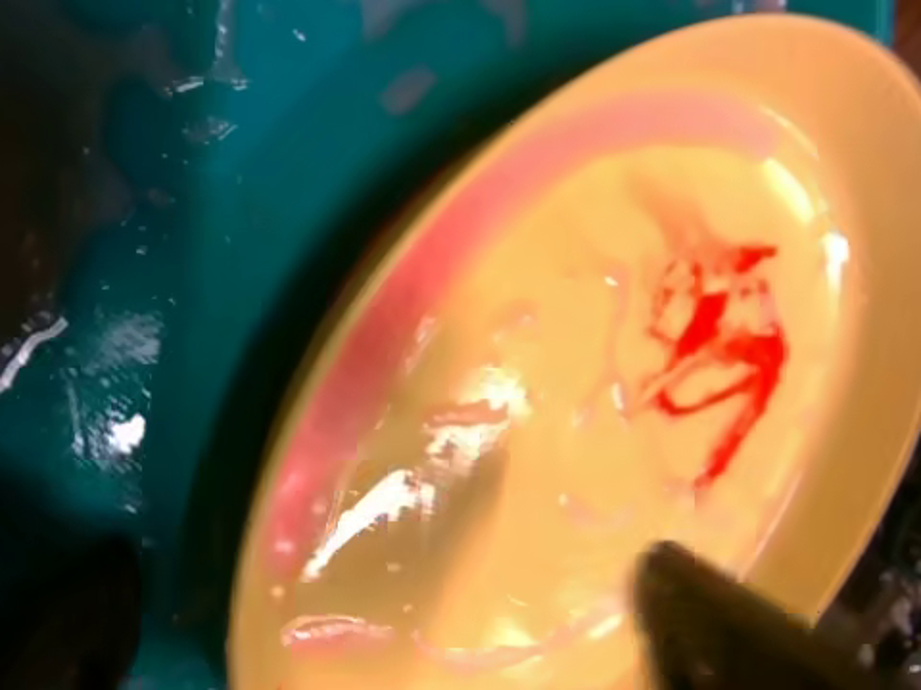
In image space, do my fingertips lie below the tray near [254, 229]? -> Yes.
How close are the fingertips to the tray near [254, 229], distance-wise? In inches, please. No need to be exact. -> 2 inches.
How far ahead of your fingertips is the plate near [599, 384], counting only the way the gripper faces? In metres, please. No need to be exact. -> 0.04 metres.
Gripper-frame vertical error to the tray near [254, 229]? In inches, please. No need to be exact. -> Up by 2 inches.
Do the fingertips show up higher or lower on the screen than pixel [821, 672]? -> Higher.
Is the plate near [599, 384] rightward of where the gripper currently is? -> Yes.
